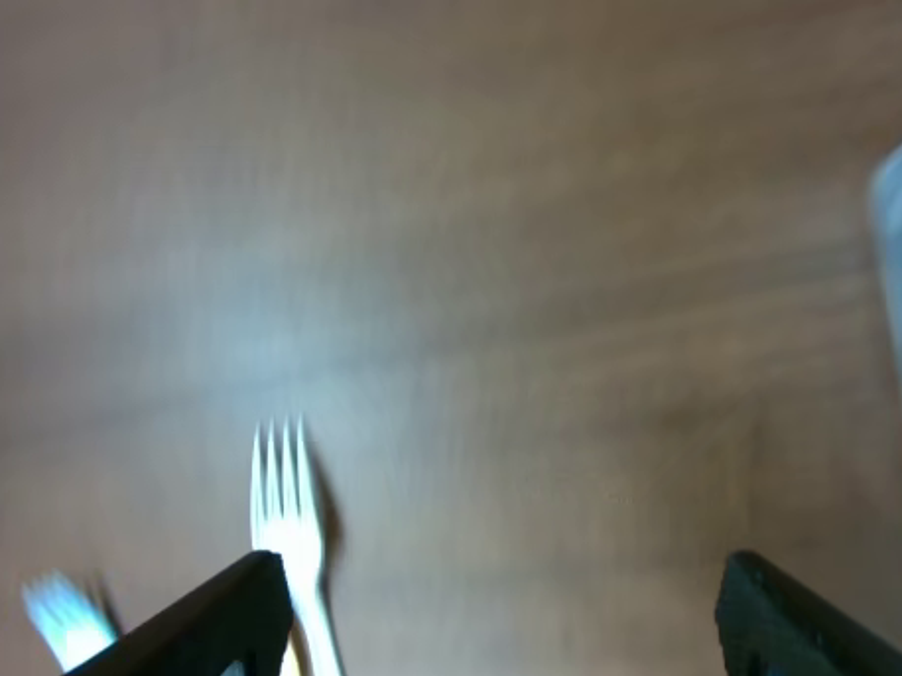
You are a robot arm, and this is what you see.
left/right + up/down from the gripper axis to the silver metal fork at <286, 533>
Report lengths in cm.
The alignment correction needed for the silver metal fork at <286, 533> in the end effector's frame is 9 cm left and 10 cm down.
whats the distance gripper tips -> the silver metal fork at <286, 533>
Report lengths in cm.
The fingertips are 19 cm from the silver metal fork at <286, 533>.
